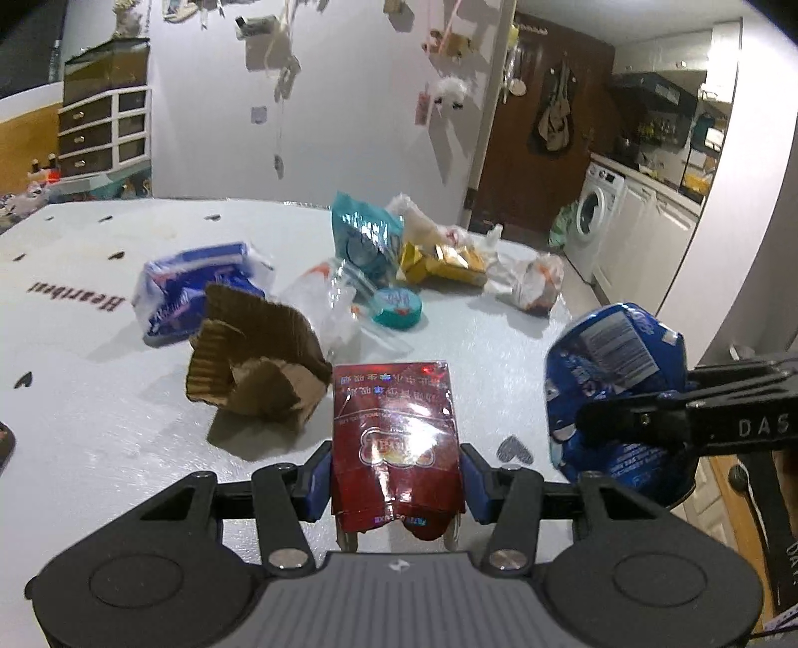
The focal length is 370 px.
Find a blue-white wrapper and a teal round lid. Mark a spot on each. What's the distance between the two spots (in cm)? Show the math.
Blue-white wrapper: at (195, 289), depth ≈ 30.3 cm
Teal round lid: at (399, 309), depth ≈ 33.6 cm
Gap across the image ≈ 19.0 cm
Depth gap = 33.6 − 30.3 = 3.3 cm
Total distance = √(gap across the image² + depth gap²) = √(19.0² + 3.3²) = 19.3 cm
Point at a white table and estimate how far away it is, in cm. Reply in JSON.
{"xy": [100, 324], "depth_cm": 28.8}
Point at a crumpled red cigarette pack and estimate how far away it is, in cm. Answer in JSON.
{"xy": [394, 424], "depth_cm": 13.9}
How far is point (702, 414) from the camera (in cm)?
9.3
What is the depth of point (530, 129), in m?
2.43
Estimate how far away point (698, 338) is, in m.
1.15
